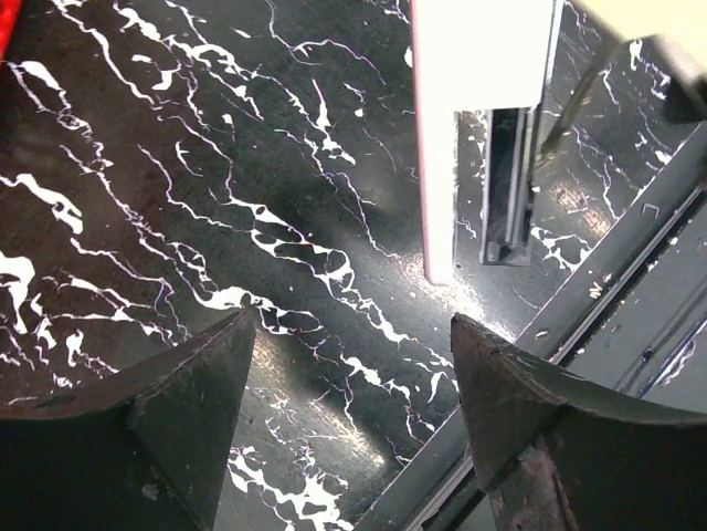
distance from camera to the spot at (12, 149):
27.7 cm
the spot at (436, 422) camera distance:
31.1 cm
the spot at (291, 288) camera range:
29.8 cm
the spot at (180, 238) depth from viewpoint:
29.0 cm
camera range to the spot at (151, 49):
28.6 cm
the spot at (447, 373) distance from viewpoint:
31.2 cm
